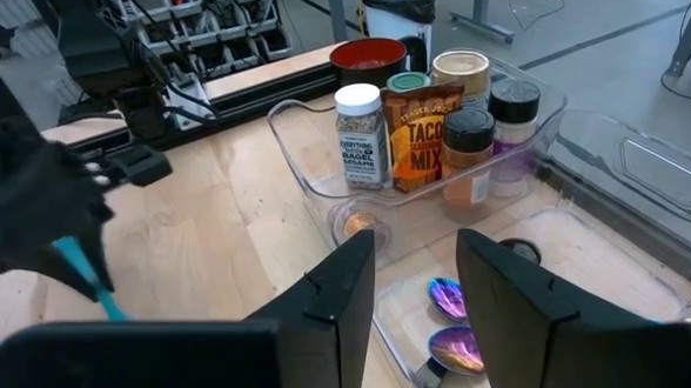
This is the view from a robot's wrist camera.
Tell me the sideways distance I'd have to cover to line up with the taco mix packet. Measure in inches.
Should be 1.0 in to the right.
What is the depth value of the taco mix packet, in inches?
It's 13.9 in away.
